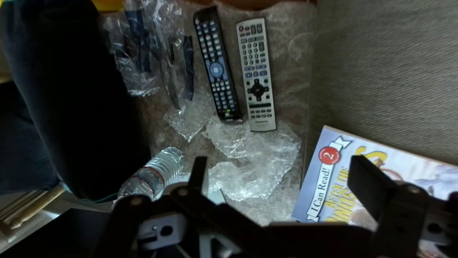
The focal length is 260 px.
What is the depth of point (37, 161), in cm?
92.1
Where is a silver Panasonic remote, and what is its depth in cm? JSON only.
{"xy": [256, 76], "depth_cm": 45.9}
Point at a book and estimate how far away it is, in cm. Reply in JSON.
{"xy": [333, 178], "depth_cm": 34.1}
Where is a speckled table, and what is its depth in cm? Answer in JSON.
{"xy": [292, 96], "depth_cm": 47.3}
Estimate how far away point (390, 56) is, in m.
0.274
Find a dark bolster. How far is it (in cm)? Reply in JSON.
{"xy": [75, 107], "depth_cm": 48.5}
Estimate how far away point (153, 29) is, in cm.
47.0
